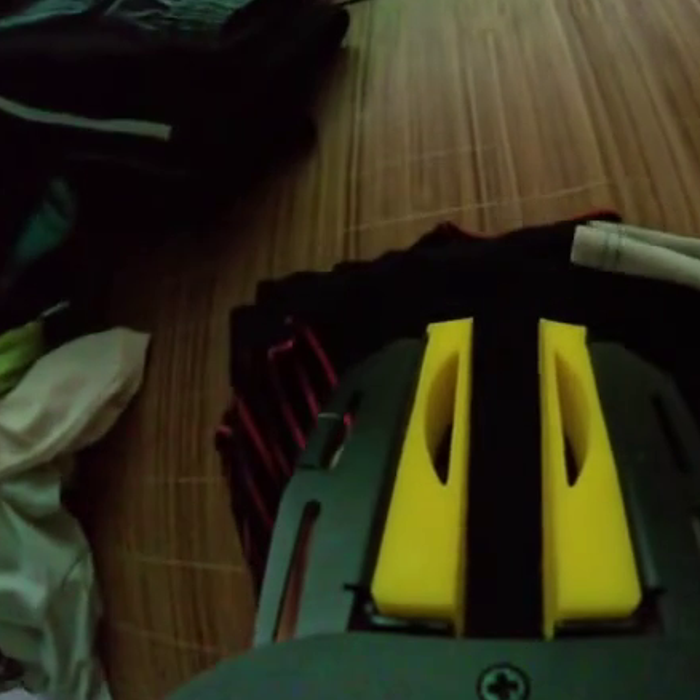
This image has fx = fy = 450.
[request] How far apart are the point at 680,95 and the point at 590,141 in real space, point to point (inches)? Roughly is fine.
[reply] 5in
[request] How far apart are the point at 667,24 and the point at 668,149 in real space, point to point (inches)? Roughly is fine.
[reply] 8in
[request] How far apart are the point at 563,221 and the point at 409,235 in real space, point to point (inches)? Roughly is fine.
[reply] 6in
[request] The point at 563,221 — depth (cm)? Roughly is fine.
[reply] 35cm
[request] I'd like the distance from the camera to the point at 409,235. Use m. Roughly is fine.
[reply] 0.41m
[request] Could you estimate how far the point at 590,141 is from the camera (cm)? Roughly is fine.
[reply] 35cm
